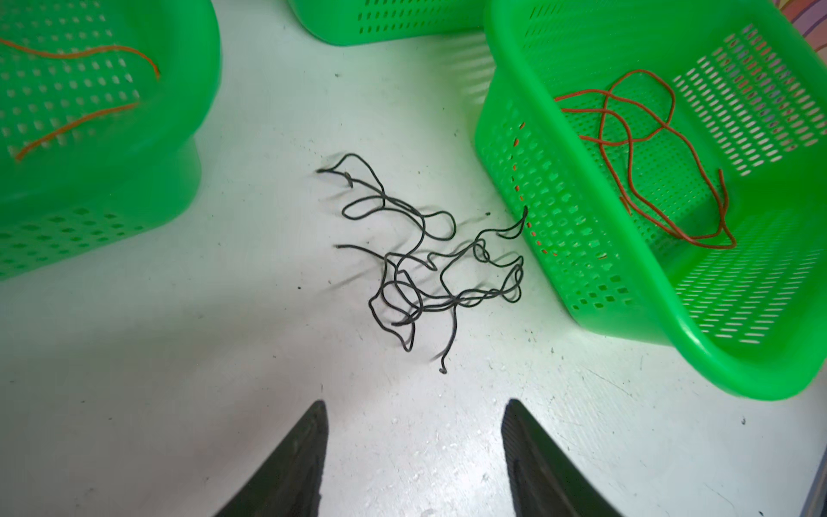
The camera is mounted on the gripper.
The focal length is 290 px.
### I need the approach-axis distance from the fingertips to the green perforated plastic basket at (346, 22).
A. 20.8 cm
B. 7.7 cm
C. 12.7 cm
A.

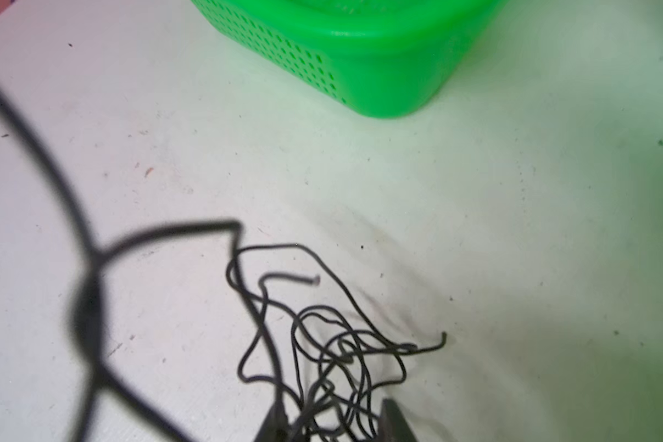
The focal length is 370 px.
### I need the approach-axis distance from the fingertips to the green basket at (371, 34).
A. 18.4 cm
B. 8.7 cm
B.

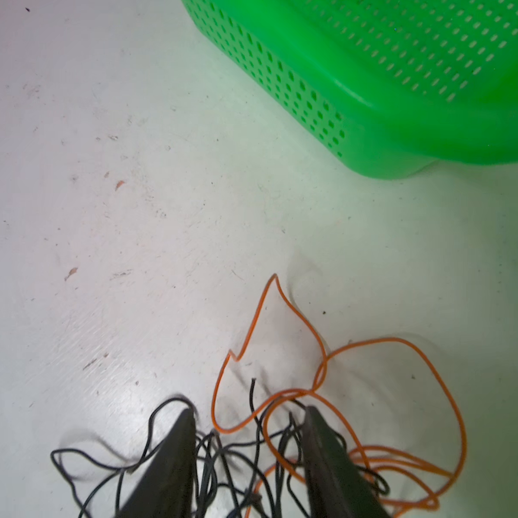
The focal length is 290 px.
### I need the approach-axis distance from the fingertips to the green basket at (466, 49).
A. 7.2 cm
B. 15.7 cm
B.

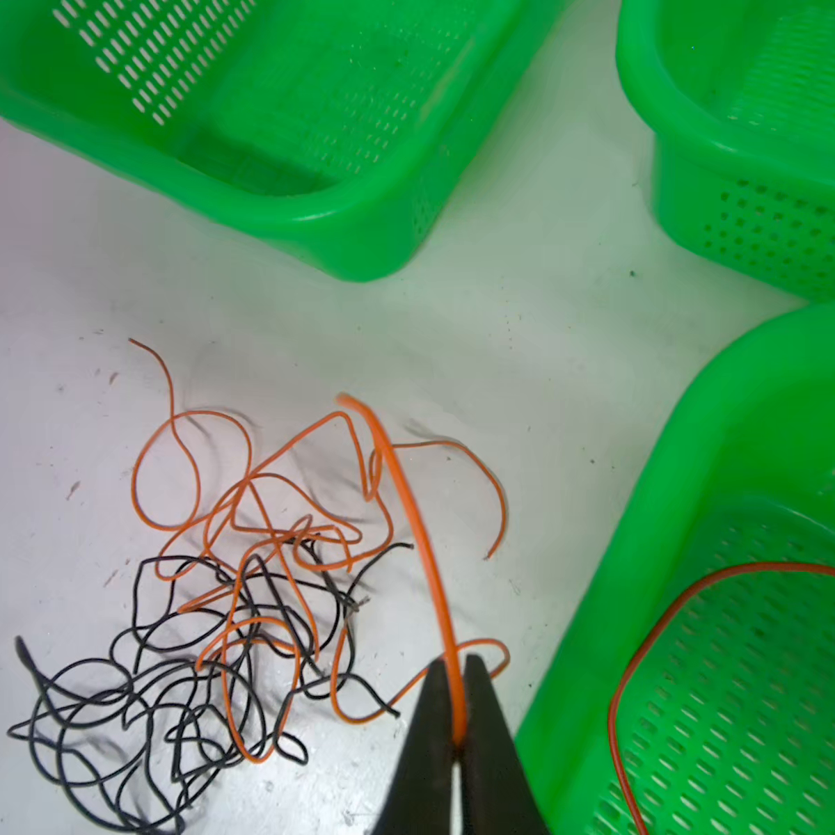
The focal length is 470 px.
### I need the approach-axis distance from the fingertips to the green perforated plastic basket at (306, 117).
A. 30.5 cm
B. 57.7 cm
A.

